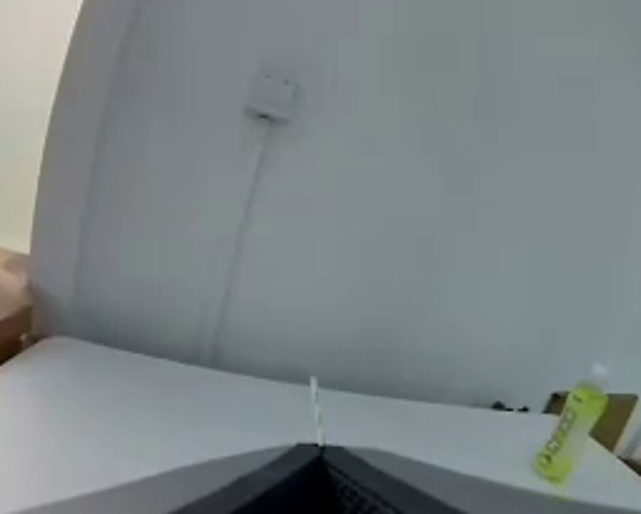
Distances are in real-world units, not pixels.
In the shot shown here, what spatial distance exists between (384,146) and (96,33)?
1.844ft

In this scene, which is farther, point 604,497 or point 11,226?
point 11,226

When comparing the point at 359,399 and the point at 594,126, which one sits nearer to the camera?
the point at 359,399

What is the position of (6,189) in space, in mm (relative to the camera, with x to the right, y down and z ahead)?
(-817, -183, 812)

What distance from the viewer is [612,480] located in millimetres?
545

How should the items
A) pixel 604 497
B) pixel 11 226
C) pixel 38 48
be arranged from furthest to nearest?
pixel 11 226 → pixel 38 48 → pixel 604 497

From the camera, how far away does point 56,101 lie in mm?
539

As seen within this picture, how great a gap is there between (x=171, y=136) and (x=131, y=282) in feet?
0.91

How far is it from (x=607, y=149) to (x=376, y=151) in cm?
71.9

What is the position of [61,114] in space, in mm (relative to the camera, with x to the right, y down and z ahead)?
(-437, -245, 546)

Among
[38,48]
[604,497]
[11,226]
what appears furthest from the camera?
[11,226]

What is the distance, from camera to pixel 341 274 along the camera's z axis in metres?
0.77

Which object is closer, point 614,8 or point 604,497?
point 604,497

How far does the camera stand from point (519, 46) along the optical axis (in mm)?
755

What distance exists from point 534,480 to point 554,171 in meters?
0.72

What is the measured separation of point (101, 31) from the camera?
0.53 m

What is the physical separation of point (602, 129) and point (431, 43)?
22.78 inches

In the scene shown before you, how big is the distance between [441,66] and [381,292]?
493mm

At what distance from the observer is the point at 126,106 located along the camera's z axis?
1.930ft

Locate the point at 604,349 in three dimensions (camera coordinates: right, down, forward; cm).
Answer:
(98.0, 31.3, 109.9)

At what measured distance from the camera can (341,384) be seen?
82.6 centimetres

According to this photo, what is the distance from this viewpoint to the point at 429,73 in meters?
0.72

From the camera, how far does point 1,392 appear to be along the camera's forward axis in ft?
1.30
